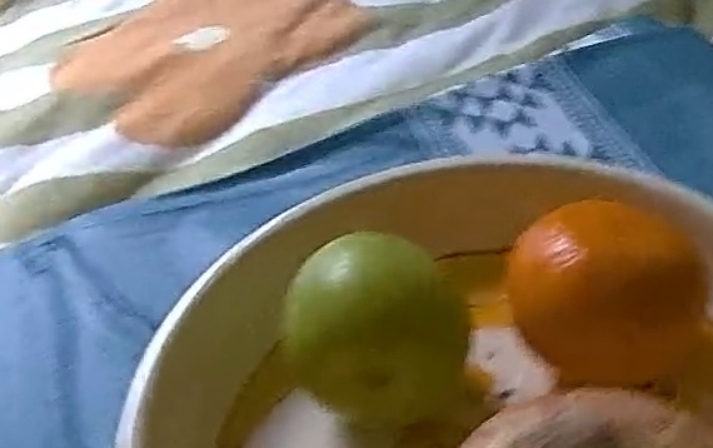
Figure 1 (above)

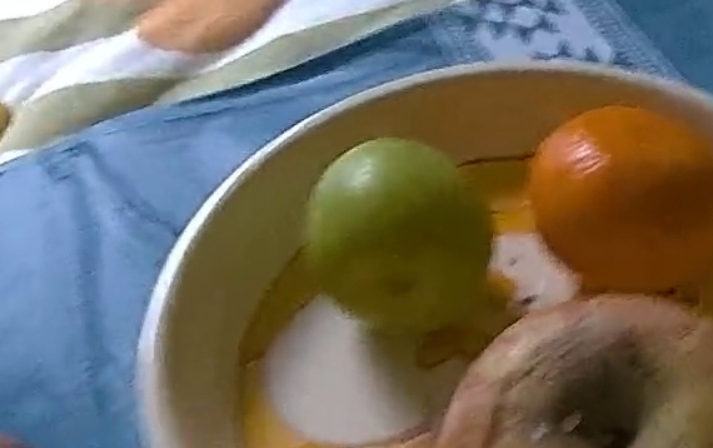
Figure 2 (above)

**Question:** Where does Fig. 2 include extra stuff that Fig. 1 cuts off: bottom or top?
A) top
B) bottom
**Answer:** B)

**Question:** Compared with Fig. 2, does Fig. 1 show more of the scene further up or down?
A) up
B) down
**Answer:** A)

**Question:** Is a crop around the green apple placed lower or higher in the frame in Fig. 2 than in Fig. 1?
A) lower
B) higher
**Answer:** B)

